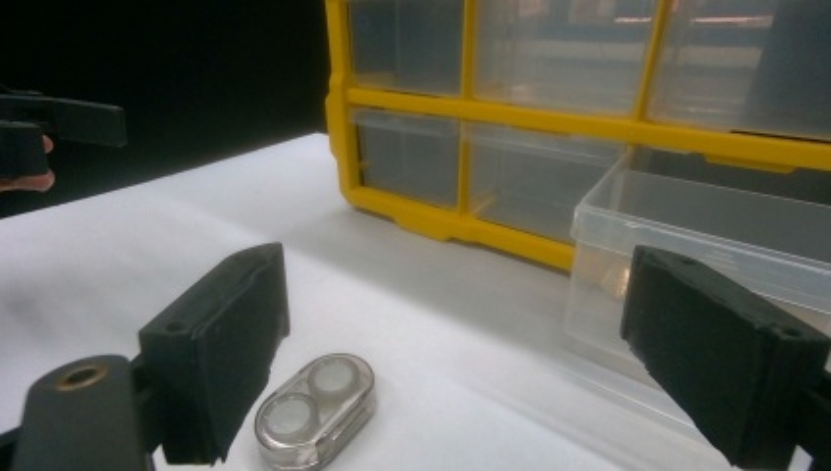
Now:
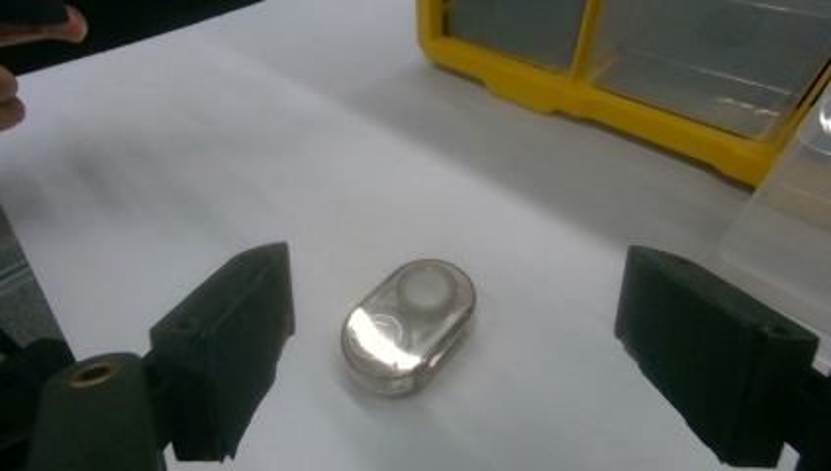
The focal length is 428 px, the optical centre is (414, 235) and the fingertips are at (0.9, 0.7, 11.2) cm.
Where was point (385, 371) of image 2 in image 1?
[292, 446]
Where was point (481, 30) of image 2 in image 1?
[390, 181]
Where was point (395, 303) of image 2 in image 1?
[305, 391]
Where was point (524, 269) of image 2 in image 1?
[421, 360]
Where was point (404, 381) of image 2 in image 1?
[309, 455]
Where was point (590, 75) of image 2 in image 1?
[474, 210]
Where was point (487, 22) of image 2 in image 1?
[393, 174]
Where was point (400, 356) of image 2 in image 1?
[306, 432]
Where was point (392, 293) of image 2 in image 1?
[303, 383]
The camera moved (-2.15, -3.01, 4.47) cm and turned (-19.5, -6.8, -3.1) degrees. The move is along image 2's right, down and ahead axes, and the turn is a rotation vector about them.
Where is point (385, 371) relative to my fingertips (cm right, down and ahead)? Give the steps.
Match in image 1: (292, 446)
Lens distortion: small
Corrected for the turn = (292, 446) rotated by (19.5, 6.8, 3.1) degrees = (348, 278)
Parallax in y = 278 - 371 = -93 px
Pixels from centre = 278 - 235 = 43 px
Depth = (focal length * move down - pixels from centre * move ahead) / parallax = (428 * (-3.01) - 43 * 4.47) / (-93) = (-1288.28 - 192.21) / (-93) = -1480.49 / (-93) = 15.9 cm
Right of the camera = (x - centre x) * depth / focal length = (385 - 414) * 15.9 / 428 = -1.1 cm
Down from the camera = (y - centre y) * depth / focal length = (371 - 235) * 15.9 / 428 = 5.1 cm
From the fingertips = (right, down, depth) - fingertips = (-1.1, 5.1, 15.9) - (0.9, 0.7, 11.2) = (-2.0, 4.4, 4.7) cm
Would closing now pinch that exact spot? no
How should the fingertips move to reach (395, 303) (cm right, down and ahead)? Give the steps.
Match in image 1: (305, 391)
Lens distortion: small
Corrected for the turn = (305, 391) rotated by (19.5, 6.8, 3.1) degrees = (359, 233)
Parallax in y = 233 - 303 = -70 px
Pixels from centre = 233 - 235 = -2 px
Depth = (focal length * move down - pixels from centre * move ahead) / parallax = (428 * (-3.01) - (-2) * 4.47) / (-70) = (-1288.28 - (-8.94)) / (-70) = -1279.34 / (-70) = 18.3 cm
Right of the camera = (x - centre x) * depth / focal length = (395 - 414) * 18.3 / 428 = -0.8 cm
Down from the camera = (y - centre y) * depth / focal length = (303 - 235) * 18.3 / 428 = 2.9 cm
From the fingertips = (right, down, depth) - fingertips = (-0.8, 2.9, 18.3) - (0.9, 0.7, 11.2) = (-1.7, 2.2, 7.1) cm
Would closing now pinch that exact spot? no
